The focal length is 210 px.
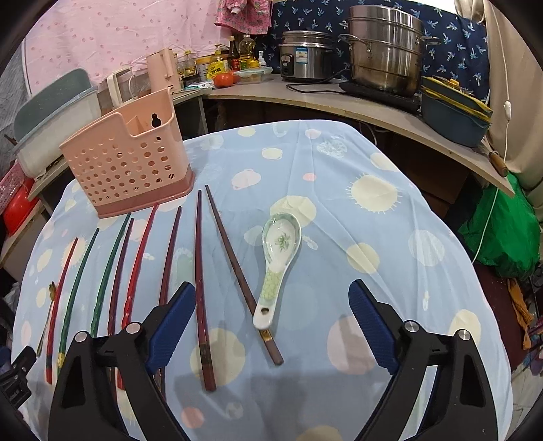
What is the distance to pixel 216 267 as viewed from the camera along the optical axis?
0.640 feet

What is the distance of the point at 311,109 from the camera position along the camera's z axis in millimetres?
524

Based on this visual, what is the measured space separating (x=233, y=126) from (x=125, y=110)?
30.45 inches

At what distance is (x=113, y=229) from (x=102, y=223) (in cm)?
4.4

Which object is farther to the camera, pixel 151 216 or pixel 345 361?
pixel 151 216

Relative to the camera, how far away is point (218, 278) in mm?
186

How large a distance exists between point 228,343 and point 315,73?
97.6 cm

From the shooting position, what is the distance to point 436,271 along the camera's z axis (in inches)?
6.39

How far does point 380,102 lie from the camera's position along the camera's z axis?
1.789ft

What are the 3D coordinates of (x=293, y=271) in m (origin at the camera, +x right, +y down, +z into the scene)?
(0.018, 0.039, 0.184)

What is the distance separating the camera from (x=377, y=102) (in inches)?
21.56

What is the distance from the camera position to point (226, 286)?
0.180 meters

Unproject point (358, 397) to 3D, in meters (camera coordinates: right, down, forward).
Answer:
(0.061, 0.122, 0.105)

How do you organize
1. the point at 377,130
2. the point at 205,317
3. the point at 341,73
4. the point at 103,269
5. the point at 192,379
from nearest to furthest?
1. the point at 192,379
2. the point at 205,317
3. the point at 103,269
4. the point at 377,130
5. the point at 341,73

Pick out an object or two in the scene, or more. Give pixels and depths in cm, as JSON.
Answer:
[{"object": "brown chopstick", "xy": [238, 268], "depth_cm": 18.9}, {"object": "desk", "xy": [373, 204], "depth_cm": 23.3}, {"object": "pink holder", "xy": [129, 163], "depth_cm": 21.9}, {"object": "ceramic spoon", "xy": [277, 261], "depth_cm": 18.9}]

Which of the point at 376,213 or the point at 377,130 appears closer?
the point at 376,213

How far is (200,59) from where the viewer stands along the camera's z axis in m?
0.804

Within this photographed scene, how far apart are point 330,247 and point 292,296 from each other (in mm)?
62
